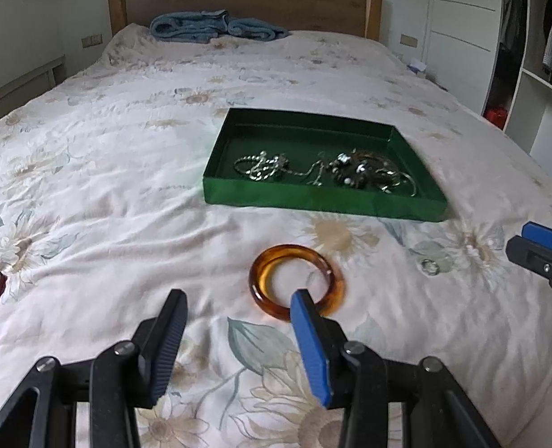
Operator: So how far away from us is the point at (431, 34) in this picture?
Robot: Approximately 1547 mm
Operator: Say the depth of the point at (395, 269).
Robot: Approximately 254 mm
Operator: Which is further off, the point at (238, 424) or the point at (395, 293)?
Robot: The point at (395, 293)
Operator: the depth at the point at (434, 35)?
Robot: Approximately 1523 mm
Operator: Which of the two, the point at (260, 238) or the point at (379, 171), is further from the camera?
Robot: The point at (379, 171)
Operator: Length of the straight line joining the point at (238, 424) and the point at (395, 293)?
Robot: Approximately 172 mm
